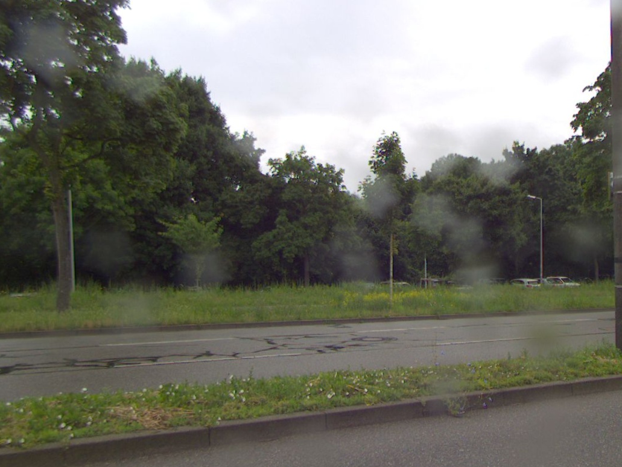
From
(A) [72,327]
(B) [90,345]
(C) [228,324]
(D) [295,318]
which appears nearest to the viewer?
(B) [90,345]

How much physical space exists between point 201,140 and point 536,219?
30.5 meters

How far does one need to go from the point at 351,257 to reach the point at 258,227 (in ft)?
25.7

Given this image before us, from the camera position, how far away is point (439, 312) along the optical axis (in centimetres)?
2007

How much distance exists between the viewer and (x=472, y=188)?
44.0 metres

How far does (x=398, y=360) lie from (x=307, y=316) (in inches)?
446

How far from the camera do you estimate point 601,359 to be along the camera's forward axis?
7.01 metres

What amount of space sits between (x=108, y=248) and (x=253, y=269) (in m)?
9.21

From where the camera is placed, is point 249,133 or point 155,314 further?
point 249,133

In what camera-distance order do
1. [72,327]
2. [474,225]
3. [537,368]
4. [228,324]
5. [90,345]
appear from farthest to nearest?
[474,225]
[228,324]
[72,327]
[90,345]
[537,368]

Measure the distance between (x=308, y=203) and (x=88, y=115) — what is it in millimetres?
26742

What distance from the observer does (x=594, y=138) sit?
94.5ft

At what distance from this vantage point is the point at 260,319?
1754 centimetres

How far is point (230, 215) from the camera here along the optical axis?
4022cm

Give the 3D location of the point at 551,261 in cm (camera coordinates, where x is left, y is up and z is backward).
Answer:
(-2722, -307, -6445)

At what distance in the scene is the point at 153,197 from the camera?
3722cm

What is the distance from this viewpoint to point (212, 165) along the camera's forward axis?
42.0 meters

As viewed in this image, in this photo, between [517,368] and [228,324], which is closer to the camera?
[517,368]

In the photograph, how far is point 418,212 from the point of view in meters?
33.0

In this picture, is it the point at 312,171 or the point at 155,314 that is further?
the point at 312,171

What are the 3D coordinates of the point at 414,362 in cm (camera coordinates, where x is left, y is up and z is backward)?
(-122, -147, -688)

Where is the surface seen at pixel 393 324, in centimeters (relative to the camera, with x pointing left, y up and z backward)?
(-216, -228, -1539)

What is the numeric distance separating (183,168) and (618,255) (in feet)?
108
